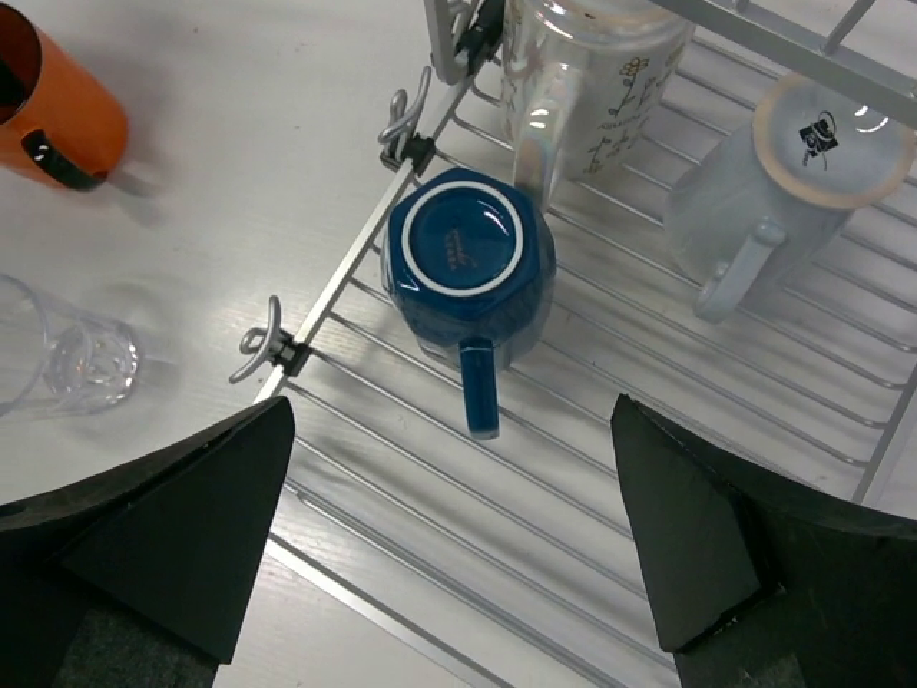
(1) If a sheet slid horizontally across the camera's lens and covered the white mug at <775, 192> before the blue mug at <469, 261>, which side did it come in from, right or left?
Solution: Right.
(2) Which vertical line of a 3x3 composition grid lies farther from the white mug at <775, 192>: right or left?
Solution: Left.
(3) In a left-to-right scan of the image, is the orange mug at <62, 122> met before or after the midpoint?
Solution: Before.
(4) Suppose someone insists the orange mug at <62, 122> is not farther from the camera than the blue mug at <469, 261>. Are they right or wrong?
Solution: Wrong.
